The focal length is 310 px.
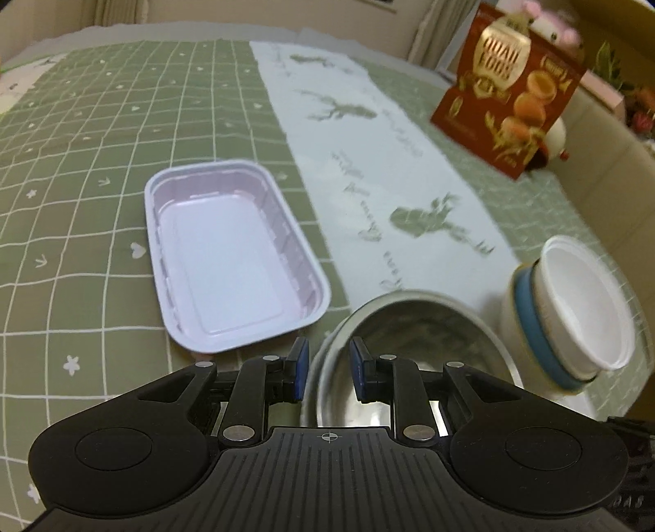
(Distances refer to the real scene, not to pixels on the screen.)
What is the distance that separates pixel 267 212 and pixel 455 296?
0.212m

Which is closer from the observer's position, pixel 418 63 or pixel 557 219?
pixel 557 219

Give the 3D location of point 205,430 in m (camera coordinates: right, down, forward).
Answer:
(-0.035, 0.046, 0.073)

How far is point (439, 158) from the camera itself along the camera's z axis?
0.506 metres

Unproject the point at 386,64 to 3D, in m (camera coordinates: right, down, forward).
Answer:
(0.207, -0.729, 0.899)

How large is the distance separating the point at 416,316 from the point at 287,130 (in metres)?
0.321

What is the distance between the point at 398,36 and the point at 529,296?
2.243m

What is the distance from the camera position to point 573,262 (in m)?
0.263

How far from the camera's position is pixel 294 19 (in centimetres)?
148.8

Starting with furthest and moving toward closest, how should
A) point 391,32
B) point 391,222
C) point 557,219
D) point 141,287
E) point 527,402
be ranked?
point 391,32, point 557,219, point 391,222, point 141,287, point 527,402

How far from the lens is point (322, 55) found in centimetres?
71.6

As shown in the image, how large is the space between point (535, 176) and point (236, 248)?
0.823 m

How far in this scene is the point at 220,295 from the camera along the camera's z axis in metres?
0.229

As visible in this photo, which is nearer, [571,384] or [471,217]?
[571,384]

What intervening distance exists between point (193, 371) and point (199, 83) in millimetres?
544

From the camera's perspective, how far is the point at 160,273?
0.185m

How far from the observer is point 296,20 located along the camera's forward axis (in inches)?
58.89

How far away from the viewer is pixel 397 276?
301 mm

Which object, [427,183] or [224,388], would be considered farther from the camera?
[427,183]

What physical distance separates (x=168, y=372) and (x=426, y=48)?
2334 mm

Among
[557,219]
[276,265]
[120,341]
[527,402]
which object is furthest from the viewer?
[557,219]

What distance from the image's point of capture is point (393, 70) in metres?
0.864

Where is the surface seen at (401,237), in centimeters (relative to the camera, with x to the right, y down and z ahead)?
(8.3, -3.7, 33.8)
